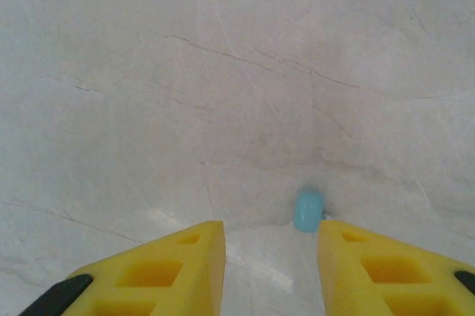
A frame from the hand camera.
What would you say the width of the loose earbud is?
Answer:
1.6 centimetres
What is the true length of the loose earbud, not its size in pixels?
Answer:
2.2 centimetres
